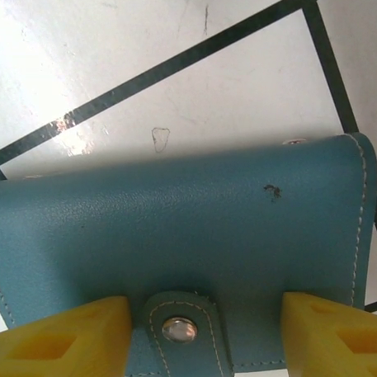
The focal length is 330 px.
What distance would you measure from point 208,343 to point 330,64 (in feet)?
0.274

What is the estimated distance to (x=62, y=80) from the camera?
90 millimetres

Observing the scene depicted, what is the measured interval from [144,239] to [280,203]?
35mm

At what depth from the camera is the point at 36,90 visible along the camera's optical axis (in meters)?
0.092

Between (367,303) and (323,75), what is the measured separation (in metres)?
0.078

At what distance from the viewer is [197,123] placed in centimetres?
9.2

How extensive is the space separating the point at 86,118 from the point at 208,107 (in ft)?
0.114

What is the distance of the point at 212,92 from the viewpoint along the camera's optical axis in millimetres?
89

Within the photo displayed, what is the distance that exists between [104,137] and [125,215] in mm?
27

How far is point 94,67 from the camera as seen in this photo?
0.291ft

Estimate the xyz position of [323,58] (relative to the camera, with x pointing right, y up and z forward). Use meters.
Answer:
(0.036, 0.035, 0.085)

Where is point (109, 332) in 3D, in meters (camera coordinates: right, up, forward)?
(-0.018, -0.034, 0.076)

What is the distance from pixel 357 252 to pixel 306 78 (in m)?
0.048

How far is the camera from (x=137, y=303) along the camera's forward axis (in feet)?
0.296

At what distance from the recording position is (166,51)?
3.41 inches

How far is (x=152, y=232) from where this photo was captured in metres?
0.082

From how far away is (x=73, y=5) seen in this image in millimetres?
84

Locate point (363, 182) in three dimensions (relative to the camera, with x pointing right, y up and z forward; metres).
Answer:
(0.041, 0.001, 0.075)
